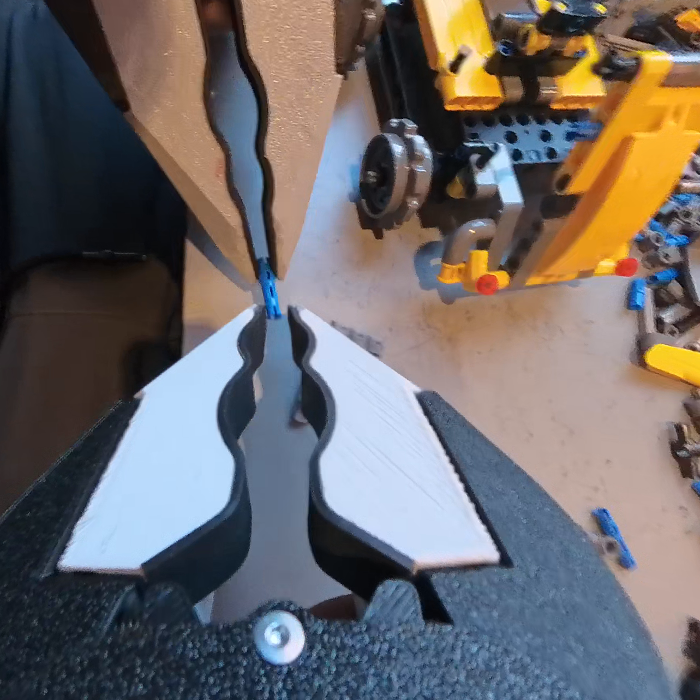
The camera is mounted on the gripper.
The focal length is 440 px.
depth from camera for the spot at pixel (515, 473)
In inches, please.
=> approx. 3.3 inches
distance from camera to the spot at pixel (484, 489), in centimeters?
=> approx. 8.0 centimeters
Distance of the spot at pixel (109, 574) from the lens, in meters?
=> approx. 0.057 meters
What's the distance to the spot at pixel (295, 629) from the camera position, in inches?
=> approx. 2.1 inches
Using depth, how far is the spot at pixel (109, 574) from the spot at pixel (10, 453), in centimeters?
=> approx. 19.5 centimeters
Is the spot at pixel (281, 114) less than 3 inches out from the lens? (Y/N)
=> N
